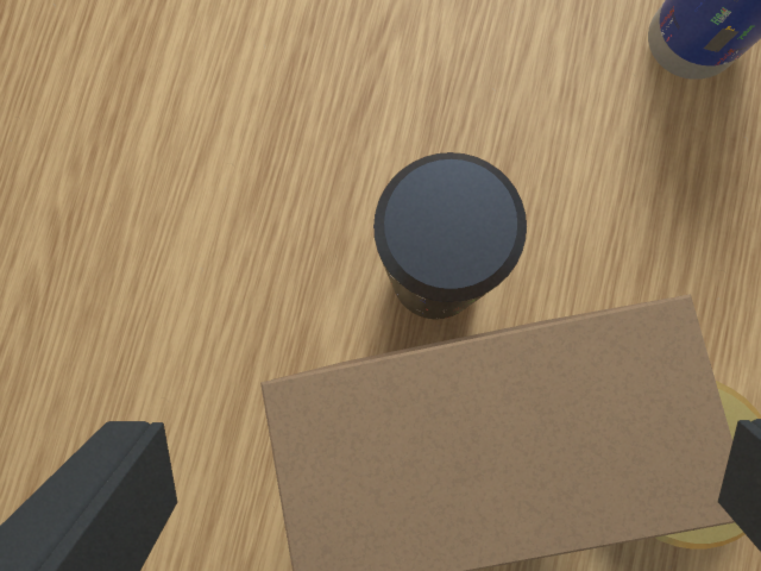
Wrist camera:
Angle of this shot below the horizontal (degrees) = 82
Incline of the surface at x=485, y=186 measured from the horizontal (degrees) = 0
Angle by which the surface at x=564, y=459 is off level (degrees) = 0
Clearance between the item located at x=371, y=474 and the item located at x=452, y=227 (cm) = 1.3
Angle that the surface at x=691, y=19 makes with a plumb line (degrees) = 0
